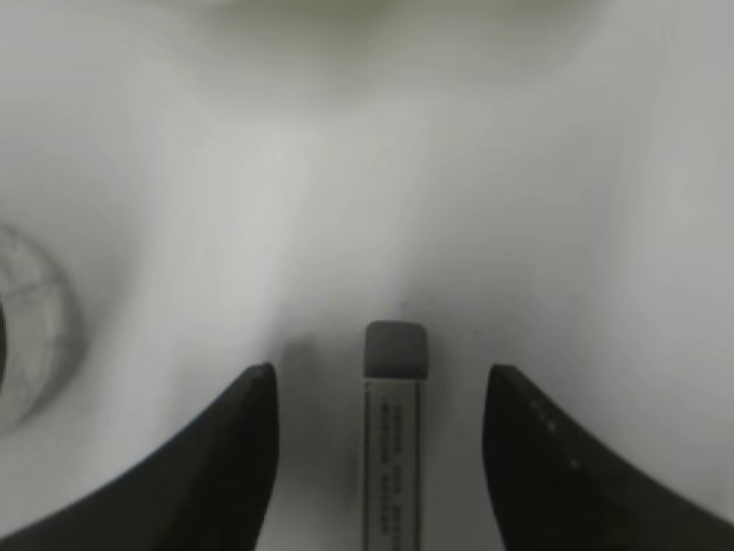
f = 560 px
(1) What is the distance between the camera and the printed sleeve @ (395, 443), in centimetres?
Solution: 13.1 cm
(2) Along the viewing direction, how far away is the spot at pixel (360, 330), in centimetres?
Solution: 14.1 cm
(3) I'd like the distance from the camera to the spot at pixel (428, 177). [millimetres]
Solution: 140 mm
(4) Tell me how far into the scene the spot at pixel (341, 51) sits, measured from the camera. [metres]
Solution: 0.139 m
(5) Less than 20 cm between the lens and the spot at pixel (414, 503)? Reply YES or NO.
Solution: YES
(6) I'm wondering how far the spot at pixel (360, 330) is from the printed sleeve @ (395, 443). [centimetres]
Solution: 2.8 cm
